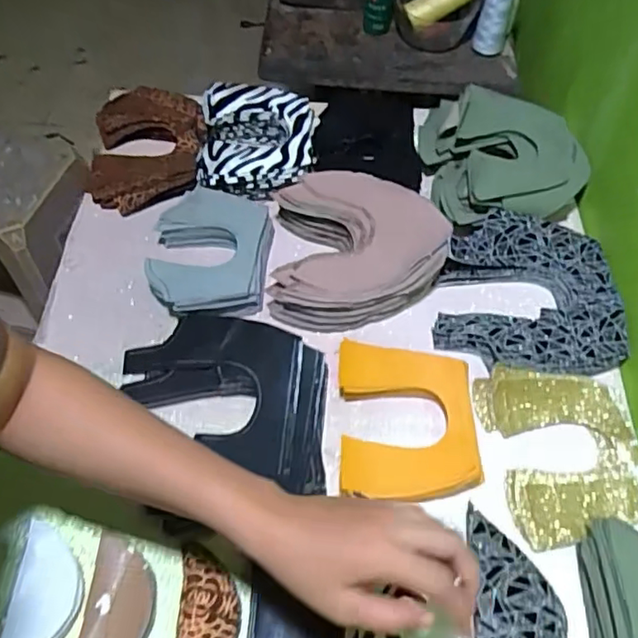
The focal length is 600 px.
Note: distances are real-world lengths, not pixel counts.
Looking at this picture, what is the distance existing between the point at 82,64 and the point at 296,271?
65.08 inches

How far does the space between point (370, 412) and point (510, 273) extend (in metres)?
0.228

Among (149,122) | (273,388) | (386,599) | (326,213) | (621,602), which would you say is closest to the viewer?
(386,599)

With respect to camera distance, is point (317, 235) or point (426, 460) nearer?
point (426, 460)

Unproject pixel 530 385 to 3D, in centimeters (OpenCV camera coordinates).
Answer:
(20.4, 6.4, 58.2)

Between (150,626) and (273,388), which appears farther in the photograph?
(273,388)

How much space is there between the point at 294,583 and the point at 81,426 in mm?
162

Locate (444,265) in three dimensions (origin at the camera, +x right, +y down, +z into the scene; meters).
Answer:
(0.136, -0.058, 0.652)

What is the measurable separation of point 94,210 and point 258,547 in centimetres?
49.9

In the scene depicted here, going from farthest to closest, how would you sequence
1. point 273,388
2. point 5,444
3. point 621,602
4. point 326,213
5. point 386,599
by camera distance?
point 326,213, point 273,388, point 621,602, point 5,444, point 386,599

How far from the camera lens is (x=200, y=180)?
0.699 meters

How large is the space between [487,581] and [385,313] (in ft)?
0.883

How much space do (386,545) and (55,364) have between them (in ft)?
0.787

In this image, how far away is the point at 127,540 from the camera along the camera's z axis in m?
0.502

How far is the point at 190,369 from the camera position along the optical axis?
588 mm

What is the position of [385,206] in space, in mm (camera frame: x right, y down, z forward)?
(73, -124, 660)

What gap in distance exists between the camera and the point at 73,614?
0.479 metres

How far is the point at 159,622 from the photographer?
1.576 feet

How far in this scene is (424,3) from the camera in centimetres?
87.7

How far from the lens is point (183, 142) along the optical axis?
74.6 centimetres

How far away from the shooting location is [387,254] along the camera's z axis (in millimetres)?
628

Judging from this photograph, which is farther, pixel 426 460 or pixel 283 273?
pixel 283 273

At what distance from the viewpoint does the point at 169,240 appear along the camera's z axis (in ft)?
2.241
